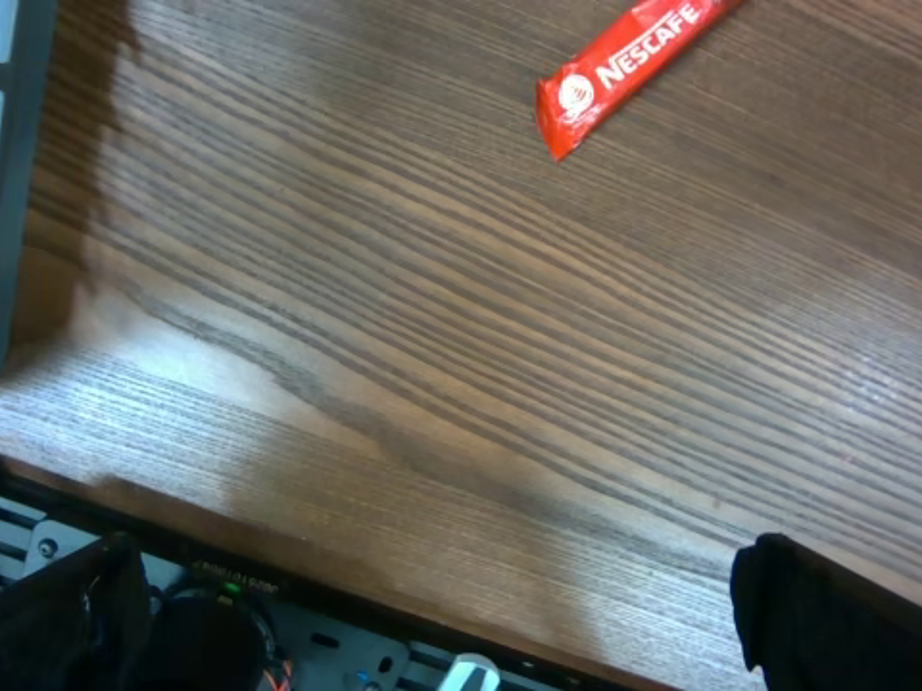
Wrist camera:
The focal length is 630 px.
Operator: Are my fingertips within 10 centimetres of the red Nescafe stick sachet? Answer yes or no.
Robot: no
